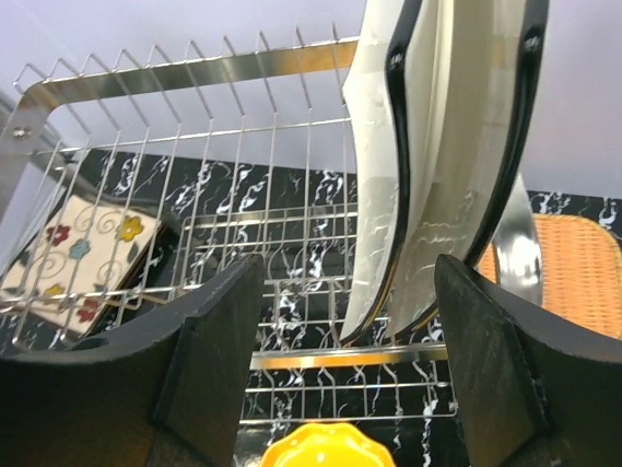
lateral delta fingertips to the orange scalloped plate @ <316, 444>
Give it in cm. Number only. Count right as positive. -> -4.2
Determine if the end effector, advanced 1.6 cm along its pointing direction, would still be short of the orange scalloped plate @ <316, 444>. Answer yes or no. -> yes
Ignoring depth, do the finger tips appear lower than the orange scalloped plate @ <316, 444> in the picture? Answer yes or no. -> no
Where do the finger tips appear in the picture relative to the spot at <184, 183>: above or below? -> below
